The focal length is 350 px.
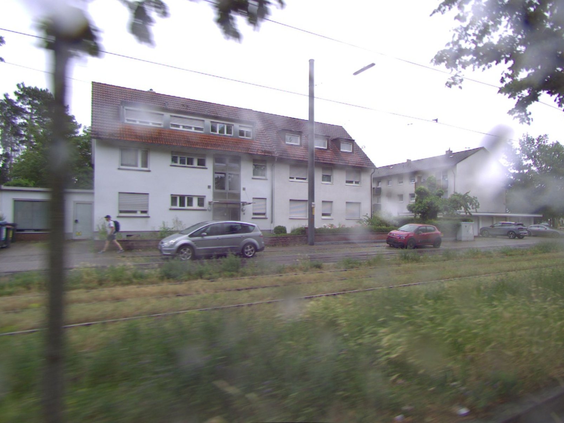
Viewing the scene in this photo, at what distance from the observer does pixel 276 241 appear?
2132 cm

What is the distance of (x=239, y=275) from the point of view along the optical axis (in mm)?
9751

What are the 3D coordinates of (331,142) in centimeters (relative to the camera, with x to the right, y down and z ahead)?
(455, -600, 3151)

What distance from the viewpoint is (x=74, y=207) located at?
22.1m

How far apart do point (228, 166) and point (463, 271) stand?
1815cm

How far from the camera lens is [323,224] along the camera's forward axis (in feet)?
84.3

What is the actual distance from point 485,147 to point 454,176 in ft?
25.7

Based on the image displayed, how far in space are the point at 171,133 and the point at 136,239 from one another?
28.7 ft

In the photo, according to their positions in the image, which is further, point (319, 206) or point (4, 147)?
point (4, 147)

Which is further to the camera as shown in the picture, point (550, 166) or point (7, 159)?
point (7, 159)

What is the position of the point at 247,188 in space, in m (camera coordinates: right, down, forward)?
(-2.52, -1.65, 25.92)

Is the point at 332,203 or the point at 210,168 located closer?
the point at 210,168

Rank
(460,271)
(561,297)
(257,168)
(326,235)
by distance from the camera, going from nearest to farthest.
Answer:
(561,297) < (460,271) < (326,235) < (257,168)

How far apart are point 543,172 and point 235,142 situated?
1595 inches

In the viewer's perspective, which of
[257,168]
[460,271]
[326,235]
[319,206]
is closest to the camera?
[460,271]

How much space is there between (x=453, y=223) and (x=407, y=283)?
23333 millimetres

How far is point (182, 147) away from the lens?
935 inches

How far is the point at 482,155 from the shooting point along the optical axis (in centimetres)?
4891

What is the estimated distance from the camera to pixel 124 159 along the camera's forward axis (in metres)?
22.5

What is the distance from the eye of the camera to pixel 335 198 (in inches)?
1165

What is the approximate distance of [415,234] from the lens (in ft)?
71.4

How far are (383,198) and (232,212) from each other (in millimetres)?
37527

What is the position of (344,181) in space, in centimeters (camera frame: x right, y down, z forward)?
(548, -258, 3035)
